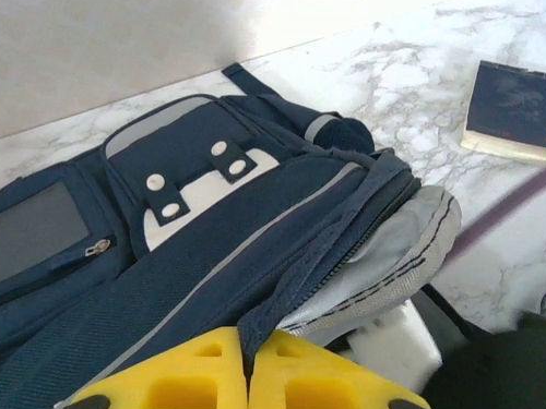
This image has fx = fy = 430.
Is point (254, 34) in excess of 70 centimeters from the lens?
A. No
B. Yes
A. No
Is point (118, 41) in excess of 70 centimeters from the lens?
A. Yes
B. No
B. No
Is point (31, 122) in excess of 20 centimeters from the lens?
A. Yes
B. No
A. Yes
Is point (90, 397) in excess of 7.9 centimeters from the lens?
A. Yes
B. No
B. No
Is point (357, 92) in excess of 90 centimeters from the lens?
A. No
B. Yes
A. No
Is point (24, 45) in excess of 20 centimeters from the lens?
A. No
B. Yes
B. Yes
